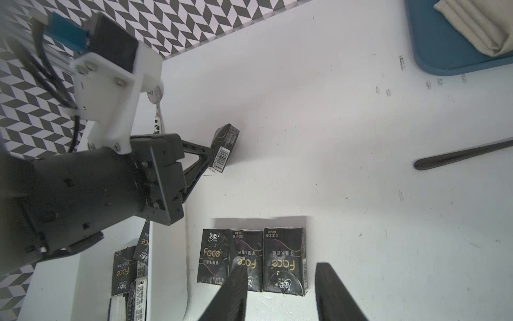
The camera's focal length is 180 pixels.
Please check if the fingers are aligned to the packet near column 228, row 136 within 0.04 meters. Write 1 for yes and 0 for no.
0
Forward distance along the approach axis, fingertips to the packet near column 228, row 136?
About 0.177 meters
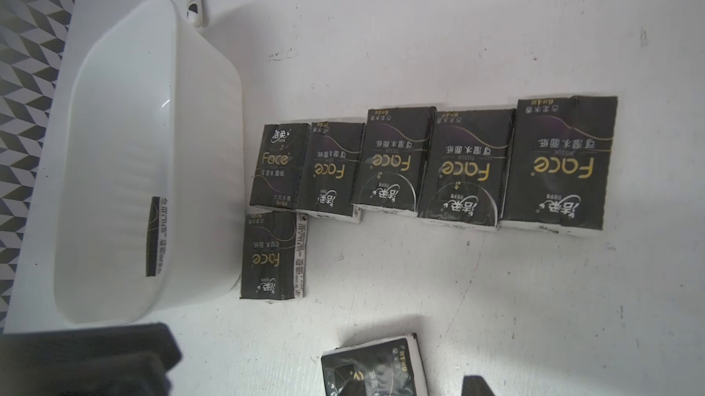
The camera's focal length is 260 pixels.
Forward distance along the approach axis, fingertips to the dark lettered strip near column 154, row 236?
About 0.127 meters
